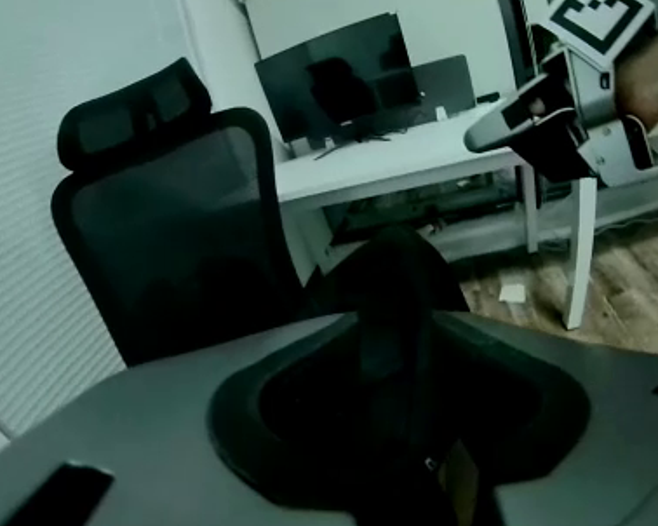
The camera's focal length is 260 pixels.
the point at column 476, row 86 distance from viewpoint: 965 mm
camera range to the point at column 604, row 246: 906 mm
lens-to-point at column 331, row 155 distance: 1019 mm
Euclidean the point at column 476, row 86–the point at column 448, row 201: 958 mm
the point at column 380, row 134 camera range: 1075 mm
the point at column 331, row 155 ↔ the point at column 604, row 246 distance: 1440 mm
